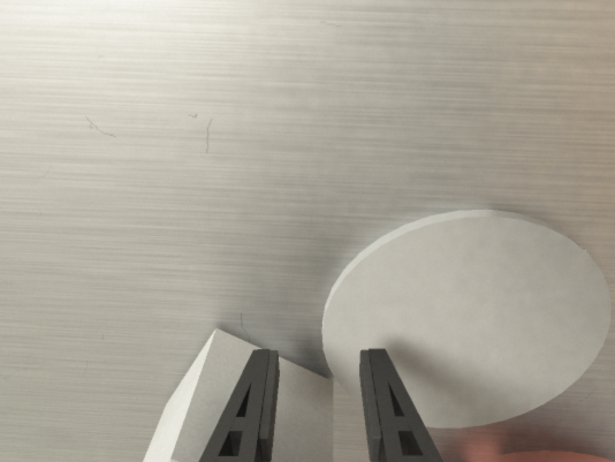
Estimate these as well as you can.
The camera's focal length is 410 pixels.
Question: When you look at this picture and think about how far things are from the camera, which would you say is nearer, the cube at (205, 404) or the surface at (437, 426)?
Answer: The cube at (205, 404)

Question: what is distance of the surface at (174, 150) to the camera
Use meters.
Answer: About 0.105 m

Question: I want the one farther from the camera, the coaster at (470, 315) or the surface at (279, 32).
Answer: The coaster at (470, 315)

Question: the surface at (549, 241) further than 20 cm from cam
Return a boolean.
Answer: False

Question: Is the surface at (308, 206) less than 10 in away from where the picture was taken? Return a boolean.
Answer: True

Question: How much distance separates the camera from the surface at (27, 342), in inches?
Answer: About 5.6 in

